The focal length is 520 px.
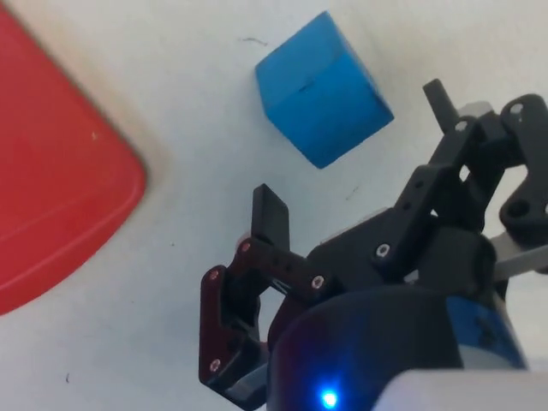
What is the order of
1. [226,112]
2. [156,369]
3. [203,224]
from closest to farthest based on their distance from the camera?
[226,112]
[203,224]
[156,369]

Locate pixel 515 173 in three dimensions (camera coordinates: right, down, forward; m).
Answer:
(0.172, -0.030, 0.375)

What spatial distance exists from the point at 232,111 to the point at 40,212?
0.137m

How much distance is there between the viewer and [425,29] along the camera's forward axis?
28.9 cm

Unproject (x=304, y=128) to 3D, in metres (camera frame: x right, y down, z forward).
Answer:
(0.014, -0.043, 0.259)

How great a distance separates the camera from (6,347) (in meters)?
0.418

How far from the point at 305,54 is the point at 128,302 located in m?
0.243

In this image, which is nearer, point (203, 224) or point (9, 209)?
point (9, 209)

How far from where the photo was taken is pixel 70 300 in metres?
0.393

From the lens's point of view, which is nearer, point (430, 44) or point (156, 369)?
point (430, 44)

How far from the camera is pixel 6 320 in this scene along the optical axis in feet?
1.304

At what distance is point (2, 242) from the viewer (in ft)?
1.104

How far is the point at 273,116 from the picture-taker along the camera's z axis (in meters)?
0.253

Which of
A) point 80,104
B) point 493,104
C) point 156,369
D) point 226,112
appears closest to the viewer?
point 80,104

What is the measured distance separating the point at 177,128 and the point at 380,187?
0.475 feet

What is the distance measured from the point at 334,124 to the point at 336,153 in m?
0.019

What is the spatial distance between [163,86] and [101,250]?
5.34 inches

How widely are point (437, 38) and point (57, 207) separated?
9.74 inches

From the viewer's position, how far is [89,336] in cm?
42.5

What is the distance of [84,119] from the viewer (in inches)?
11.47

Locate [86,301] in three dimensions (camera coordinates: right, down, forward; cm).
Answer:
(-14.3, 6.6, 39.6)

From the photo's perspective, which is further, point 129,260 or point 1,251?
point 129,260

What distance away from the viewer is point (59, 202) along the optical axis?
0.325 metres
